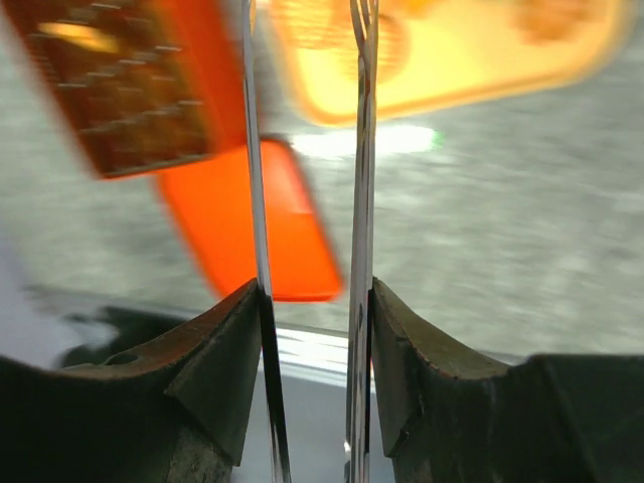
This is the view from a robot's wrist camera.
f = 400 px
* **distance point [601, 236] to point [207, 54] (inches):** 13.1
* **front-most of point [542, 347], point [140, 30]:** point [140, 30]
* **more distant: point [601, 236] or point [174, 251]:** point [174, 251]
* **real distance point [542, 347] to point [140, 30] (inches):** 17.9
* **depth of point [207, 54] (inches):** 11.9
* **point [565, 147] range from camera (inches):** 10.9
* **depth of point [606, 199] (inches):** 11.2
